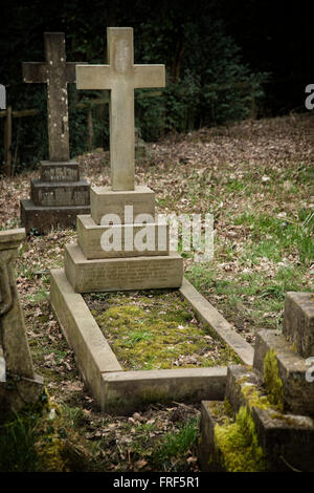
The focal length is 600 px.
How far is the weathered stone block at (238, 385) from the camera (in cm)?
354.3
